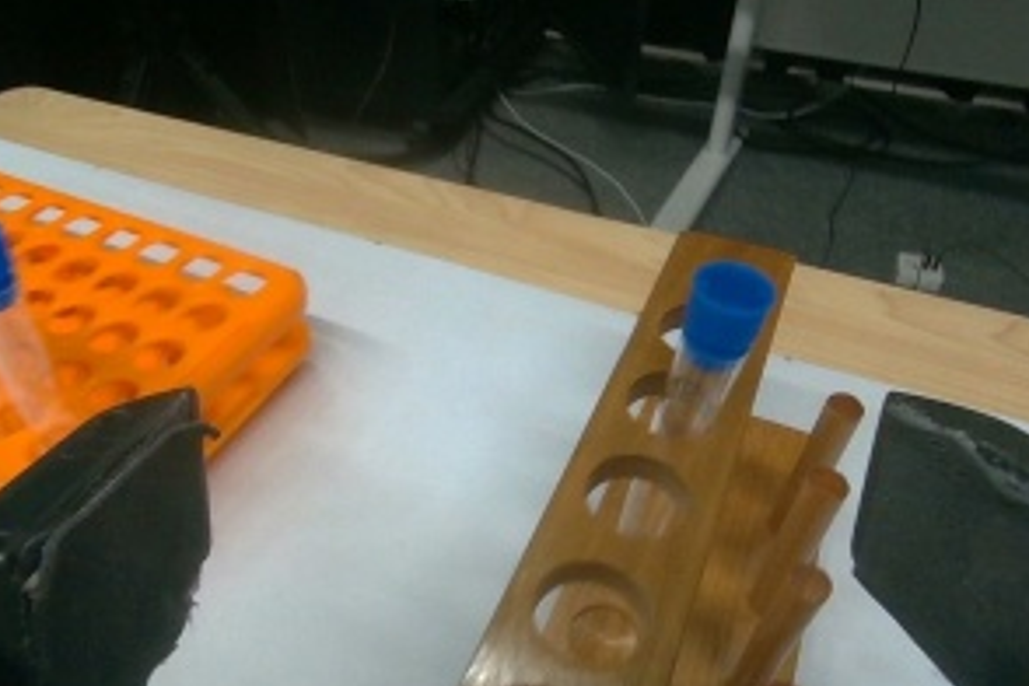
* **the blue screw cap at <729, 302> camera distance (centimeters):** 14.9
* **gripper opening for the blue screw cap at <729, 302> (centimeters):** 1.5
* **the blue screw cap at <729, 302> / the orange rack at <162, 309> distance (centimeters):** 21.7
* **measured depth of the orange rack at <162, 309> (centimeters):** 28.9
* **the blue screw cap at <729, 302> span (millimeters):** 21
